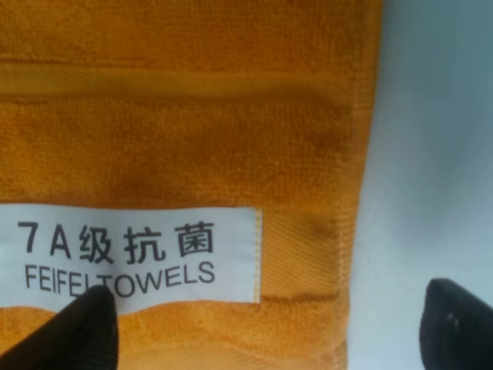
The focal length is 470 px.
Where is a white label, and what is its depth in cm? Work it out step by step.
Pixel: (156, 257)
Endpoints: (129, 312), (130, 210)
Size in pixels = √((130 - 129)² + (312 - 210)²) = 102 px
True size ≈ 2.9 cm
Distance = focal length · true size / size in pixels = 470 · 2.9 / 102 = 13.4 cm
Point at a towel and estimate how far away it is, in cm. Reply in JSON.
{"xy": [141, 104], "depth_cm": 12.7}
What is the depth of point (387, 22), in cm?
12.4
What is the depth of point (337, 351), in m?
0.142
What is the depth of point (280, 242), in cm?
12.6
